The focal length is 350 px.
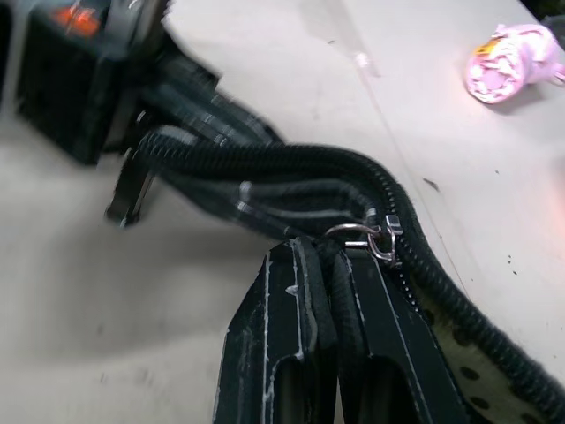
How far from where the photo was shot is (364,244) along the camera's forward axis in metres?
0.085

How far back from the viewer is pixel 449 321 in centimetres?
7.4

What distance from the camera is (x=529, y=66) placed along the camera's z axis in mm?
289

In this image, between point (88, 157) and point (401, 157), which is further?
point (401, 157)

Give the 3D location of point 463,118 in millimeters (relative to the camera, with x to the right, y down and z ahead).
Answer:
(159, -80, 297)

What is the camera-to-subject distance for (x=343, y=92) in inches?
10.45

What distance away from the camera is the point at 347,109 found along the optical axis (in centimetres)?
25.6

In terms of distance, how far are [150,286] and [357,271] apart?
107 millimetres

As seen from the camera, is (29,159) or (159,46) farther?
(29,159)

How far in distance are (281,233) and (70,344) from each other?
95 millimetres

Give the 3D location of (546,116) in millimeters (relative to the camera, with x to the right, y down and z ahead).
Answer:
(270, -96, 344)

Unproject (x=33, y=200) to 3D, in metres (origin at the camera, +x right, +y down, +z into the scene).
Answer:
(-0.110, -0.005, 0.154)

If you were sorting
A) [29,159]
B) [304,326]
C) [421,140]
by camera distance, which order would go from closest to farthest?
[304,326]
[29,159]
[421,140]

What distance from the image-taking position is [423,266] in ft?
0.258

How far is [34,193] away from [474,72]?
0.346 m

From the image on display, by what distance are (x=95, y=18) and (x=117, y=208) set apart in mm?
76

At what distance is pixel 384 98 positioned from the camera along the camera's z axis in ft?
0.911

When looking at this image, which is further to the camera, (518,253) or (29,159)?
(518,253)

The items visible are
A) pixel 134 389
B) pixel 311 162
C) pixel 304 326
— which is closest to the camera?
pixel 304 326

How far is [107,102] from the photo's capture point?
102 mm

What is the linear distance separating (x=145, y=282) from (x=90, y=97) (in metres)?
0.082

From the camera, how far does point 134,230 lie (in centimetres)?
16.1

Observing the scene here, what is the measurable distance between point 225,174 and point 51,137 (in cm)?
5.9
